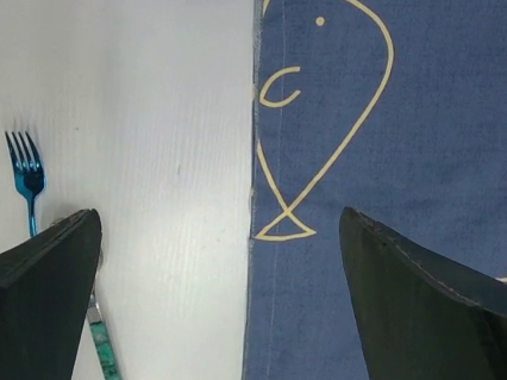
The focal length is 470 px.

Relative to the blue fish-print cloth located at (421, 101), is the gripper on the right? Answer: no
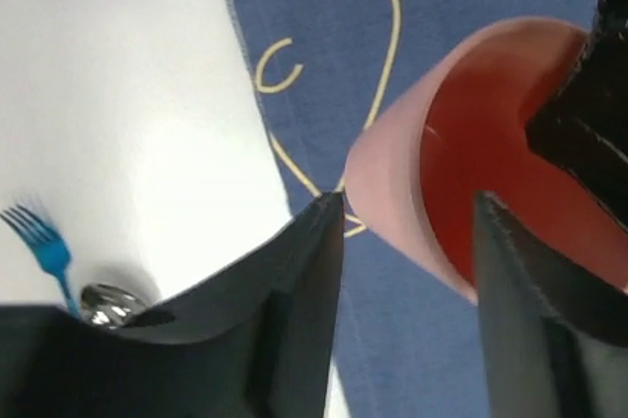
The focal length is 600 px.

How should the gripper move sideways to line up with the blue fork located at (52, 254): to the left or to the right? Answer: left
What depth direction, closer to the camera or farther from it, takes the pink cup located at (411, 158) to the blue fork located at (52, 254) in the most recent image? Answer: farther
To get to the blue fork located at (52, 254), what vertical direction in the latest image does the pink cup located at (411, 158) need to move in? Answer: down
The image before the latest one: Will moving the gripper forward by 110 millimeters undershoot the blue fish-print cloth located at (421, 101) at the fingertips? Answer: yes
